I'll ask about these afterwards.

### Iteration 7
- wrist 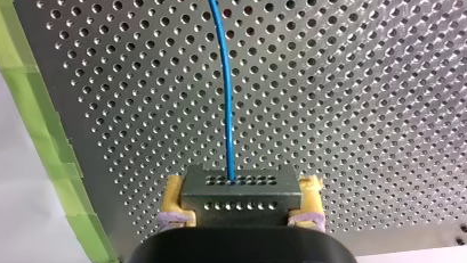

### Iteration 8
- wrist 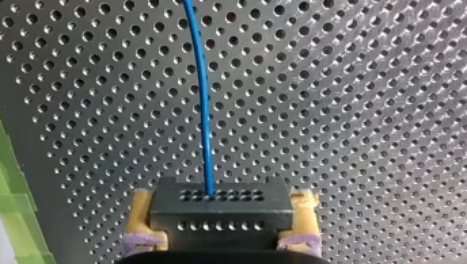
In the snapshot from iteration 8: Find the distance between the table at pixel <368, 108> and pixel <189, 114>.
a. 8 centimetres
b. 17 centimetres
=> b

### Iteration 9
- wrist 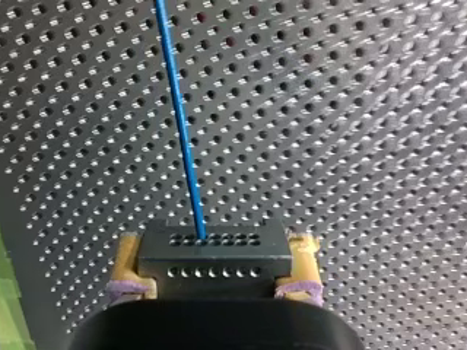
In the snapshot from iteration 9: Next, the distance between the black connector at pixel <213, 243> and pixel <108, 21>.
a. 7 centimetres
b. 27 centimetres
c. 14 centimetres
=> b
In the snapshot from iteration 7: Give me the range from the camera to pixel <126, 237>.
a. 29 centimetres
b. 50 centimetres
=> b
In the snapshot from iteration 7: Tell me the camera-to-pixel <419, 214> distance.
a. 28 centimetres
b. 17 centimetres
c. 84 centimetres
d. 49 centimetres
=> d
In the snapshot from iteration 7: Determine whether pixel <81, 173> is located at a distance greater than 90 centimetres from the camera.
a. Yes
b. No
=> b
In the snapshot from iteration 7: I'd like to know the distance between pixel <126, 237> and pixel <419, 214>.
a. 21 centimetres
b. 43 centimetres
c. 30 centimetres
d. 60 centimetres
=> b
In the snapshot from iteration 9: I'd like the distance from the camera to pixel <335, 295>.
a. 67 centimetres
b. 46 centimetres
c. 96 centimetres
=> b
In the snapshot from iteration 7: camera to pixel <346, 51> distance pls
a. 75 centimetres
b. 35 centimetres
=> b
